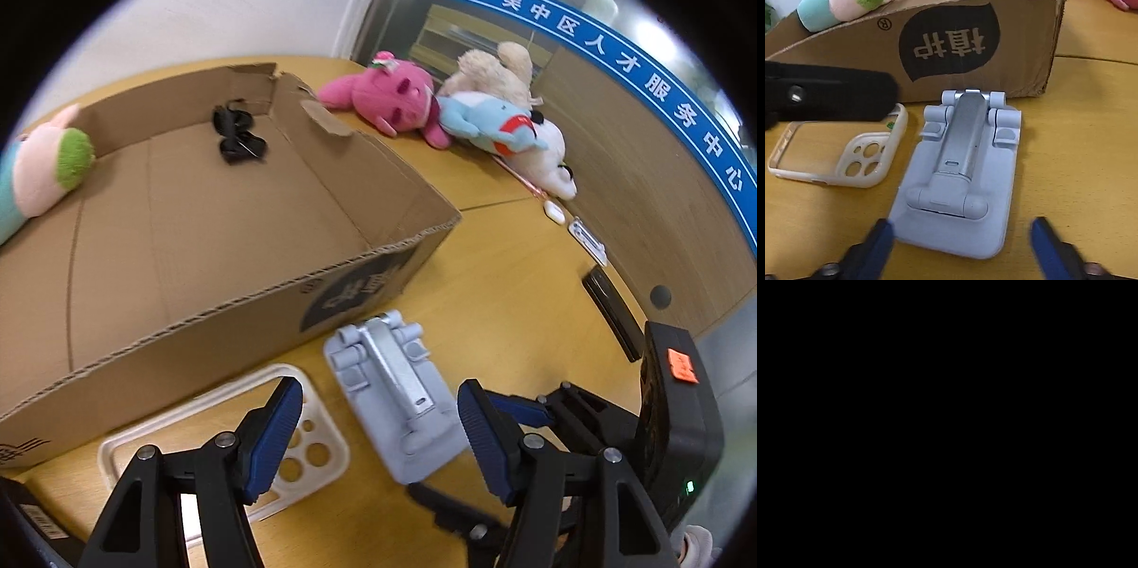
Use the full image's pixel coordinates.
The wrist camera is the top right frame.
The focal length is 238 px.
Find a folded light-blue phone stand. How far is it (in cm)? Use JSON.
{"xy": [960, 172], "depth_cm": 12.8}
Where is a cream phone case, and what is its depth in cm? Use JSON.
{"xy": [844, 152], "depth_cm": 17.9}
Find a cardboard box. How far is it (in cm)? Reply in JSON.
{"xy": [991, 43], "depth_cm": 13.8}
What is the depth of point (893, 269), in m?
0.126
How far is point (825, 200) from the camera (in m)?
0.162
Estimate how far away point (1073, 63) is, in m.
0.202
